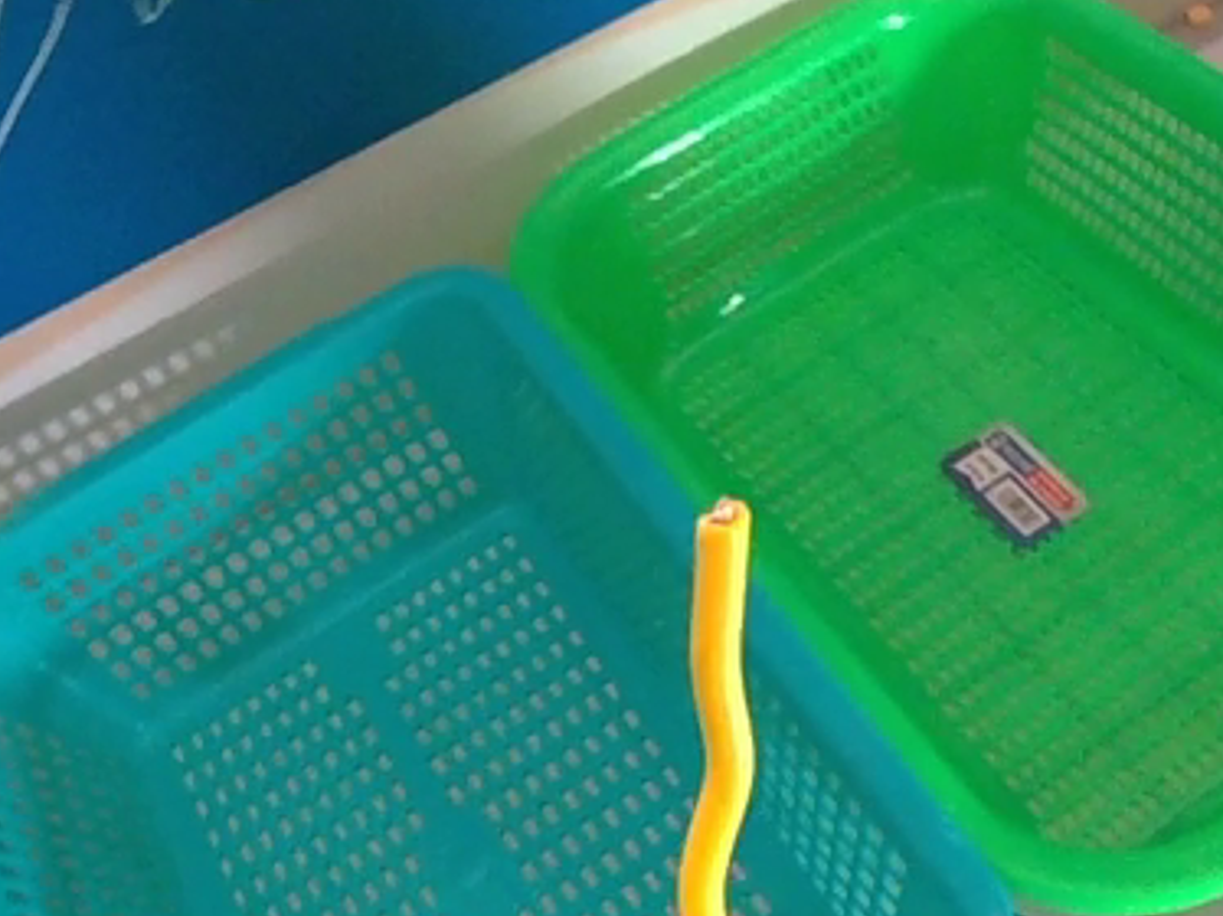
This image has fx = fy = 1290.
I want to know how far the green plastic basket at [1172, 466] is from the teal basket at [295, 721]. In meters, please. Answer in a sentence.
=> The estimated distance from the teal basket at [295, 721] to the green plastic basket at [1172, 466] is 0.366 m.
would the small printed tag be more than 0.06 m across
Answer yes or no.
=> no
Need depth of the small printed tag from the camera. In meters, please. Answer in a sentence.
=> The small printed tag has a depth from the camera of 0.516 m.
